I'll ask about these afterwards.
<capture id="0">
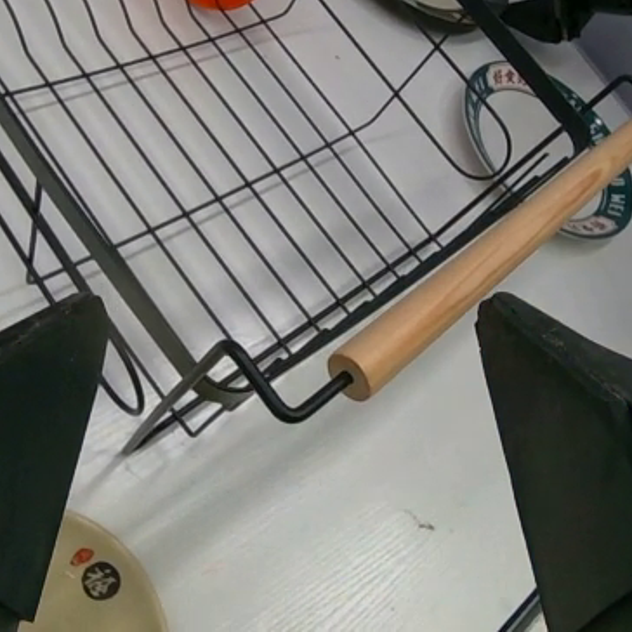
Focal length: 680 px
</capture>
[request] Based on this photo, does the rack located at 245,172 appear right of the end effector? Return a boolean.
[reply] False
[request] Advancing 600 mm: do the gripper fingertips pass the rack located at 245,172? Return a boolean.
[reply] True
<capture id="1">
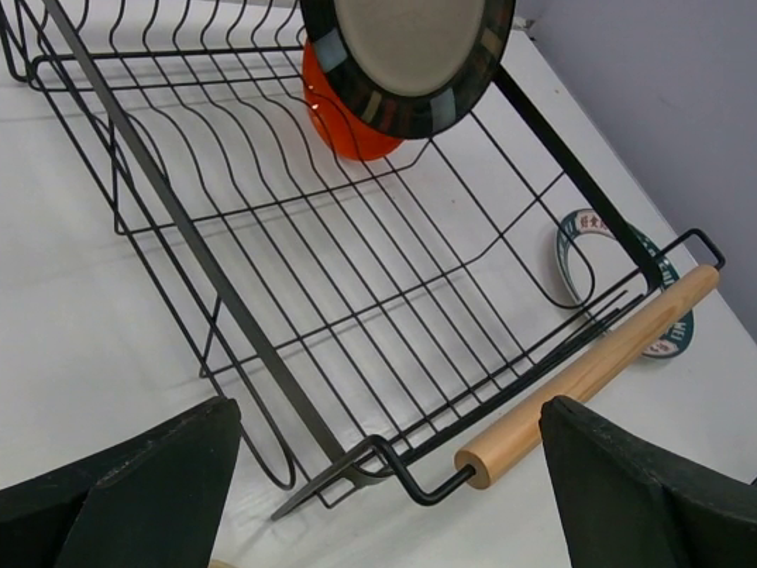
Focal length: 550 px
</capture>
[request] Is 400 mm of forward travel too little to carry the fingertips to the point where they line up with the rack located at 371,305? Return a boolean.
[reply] False
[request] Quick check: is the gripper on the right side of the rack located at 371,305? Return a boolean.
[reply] True
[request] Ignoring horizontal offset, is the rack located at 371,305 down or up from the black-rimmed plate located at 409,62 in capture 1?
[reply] down
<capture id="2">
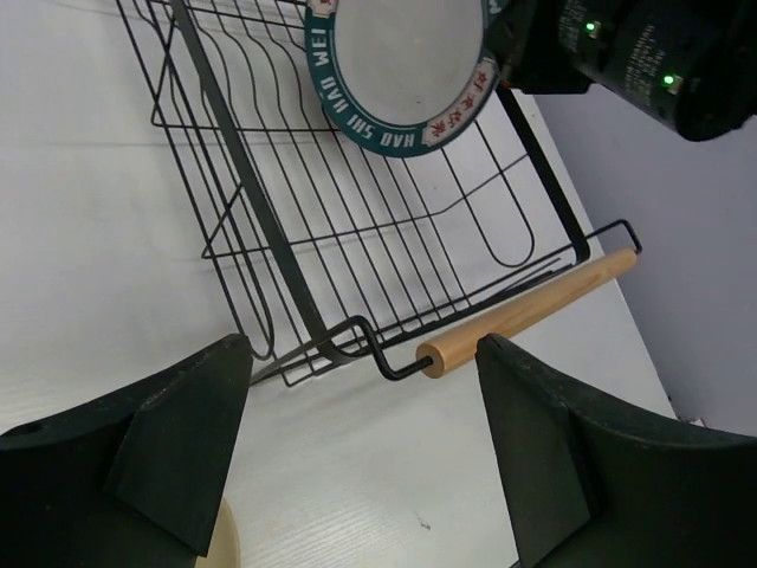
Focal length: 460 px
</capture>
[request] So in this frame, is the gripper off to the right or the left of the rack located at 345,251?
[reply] right
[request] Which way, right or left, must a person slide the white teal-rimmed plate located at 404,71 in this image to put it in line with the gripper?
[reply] left
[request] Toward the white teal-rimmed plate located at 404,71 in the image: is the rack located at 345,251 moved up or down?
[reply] up
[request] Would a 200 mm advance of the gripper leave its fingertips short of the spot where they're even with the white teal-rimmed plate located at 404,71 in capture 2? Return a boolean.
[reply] True
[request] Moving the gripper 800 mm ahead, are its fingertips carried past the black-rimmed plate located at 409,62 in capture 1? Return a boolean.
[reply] True
